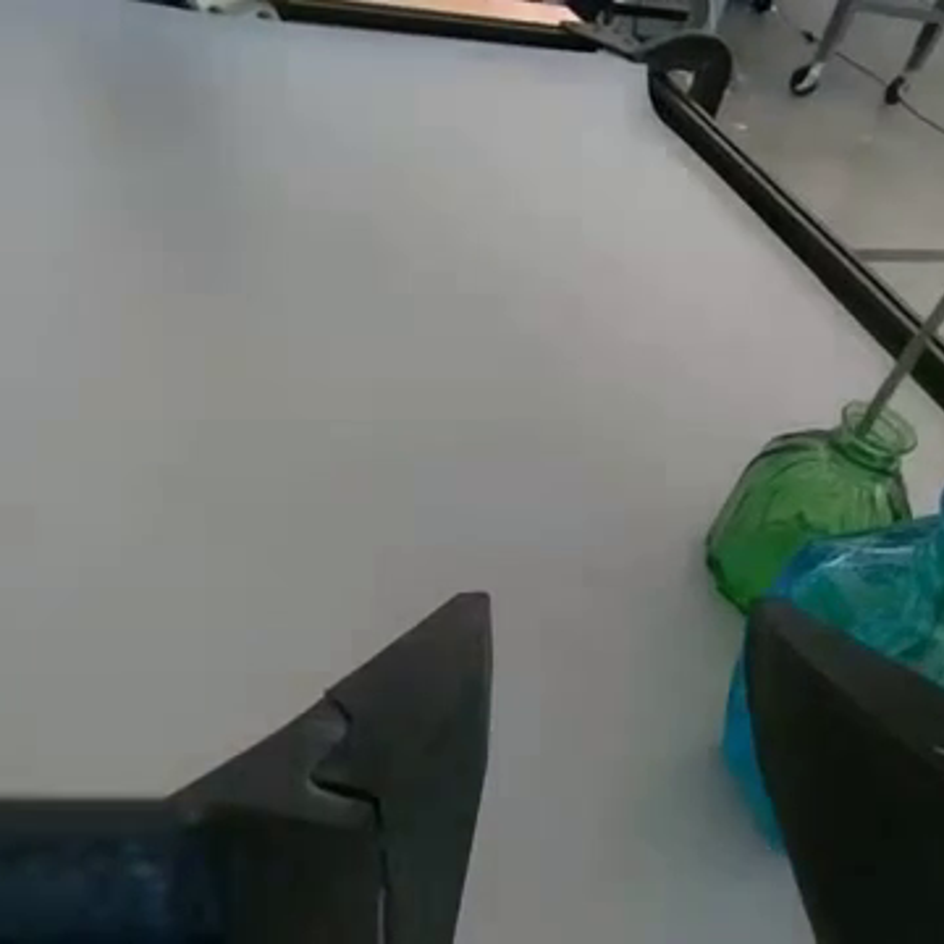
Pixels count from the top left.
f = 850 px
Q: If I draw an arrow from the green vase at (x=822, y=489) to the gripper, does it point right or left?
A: Left.
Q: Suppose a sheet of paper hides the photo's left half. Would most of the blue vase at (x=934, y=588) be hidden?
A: No.
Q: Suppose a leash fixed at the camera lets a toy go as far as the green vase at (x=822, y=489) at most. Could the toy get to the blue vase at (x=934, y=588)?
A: Yes.
